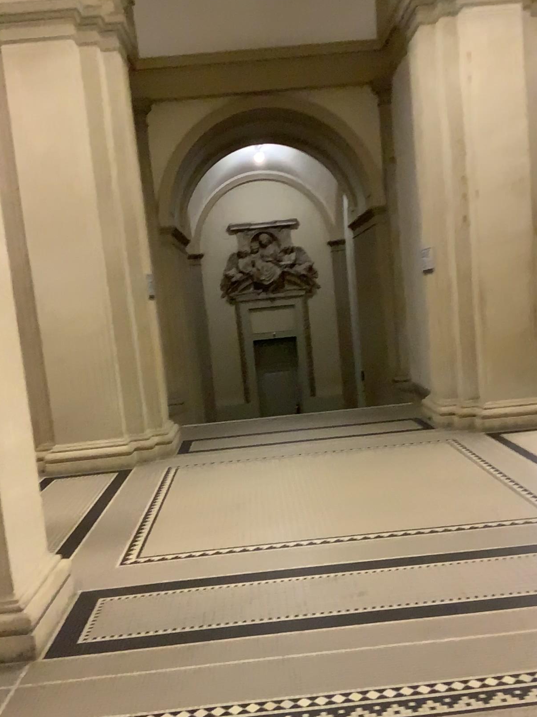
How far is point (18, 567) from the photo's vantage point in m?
3.22

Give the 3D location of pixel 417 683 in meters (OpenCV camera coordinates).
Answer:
(0.55, 1.19, 2.55)

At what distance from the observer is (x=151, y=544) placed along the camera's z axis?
4.38 meters

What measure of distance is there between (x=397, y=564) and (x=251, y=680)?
1.27m

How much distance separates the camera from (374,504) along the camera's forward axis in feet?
15.6

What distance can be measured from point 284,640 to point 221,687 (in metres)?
0.40

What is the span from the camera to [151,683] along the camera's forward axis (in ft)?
9.01

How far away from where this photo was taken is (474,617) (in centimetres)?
301

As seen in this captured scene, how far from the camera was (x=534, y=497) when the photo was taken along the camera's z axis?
4.47 metres

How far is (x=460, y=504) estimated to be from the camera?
14.8ft

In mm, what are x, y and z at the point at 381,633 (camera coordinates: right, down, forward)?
(478, 1166, 2954)

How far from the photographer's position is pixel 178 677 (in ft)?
9.11

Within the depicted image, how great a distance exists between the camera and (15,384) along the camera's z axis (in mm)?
3228

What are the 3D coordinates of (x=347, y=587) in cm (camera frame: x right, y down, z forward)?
(40, 114, 348)
